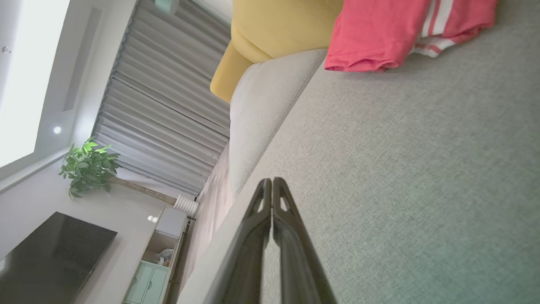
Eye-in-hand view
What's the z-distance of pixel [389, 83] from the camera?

~20.5 cm

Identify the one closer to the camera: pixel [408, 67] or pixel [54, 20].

pixel [408, 67]

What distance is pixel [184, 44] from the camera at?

~322.9 cm

